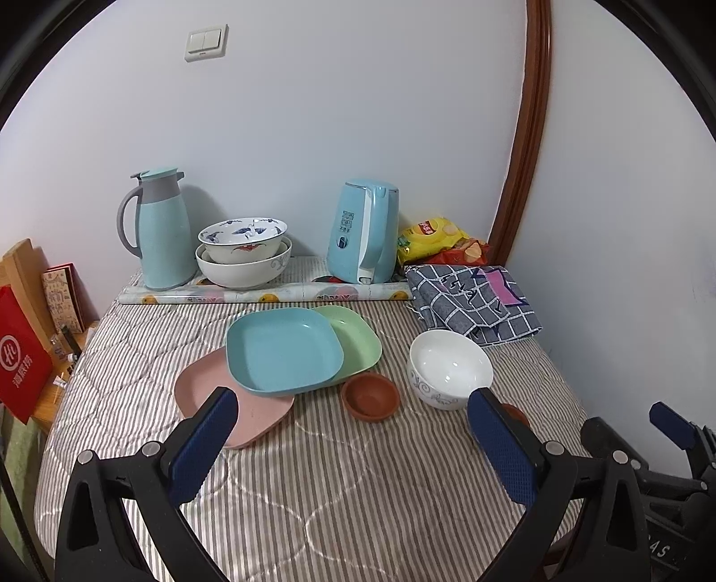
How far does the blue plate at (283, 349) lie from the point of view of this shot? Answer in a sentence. Looking through the camera, the blue plate at (283, 349) is about 14.1in away.
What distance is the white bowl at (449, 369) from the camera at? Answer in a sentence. The depth at the white bowl at (449, 369) is 15.1in.
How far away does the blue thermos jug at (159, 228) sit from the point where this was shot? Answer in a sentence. Relative to the camera, the blue thermos jug at (159, 228) sits at a depth of 16.0in.
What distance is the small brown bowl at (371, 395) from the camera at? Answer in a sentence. Seen from the camera, the small brown bowl at (371, 395) lies at a depth of 13.7in.
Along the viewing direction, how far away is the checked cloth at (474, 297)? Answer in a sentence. In camera coordinates, the checked cloth at (474, 297) has a depth of 20.1in.
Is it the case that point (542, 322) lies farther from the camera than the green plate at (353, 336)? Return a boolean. True
